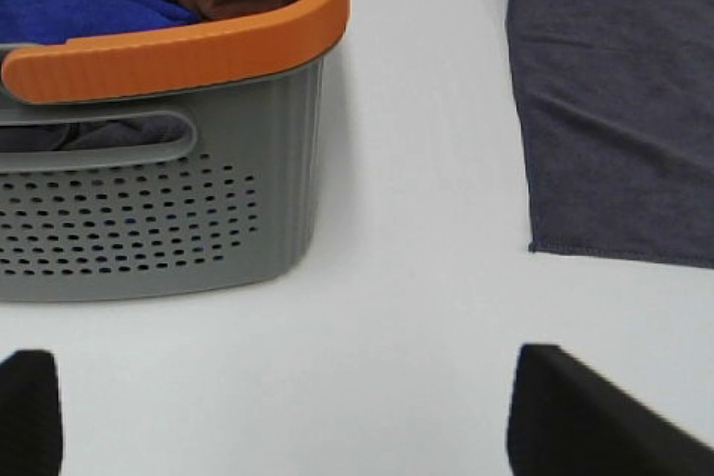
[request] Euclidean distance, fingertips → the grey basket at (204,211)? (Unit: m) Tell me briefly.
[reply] Distance is 0.257 m.
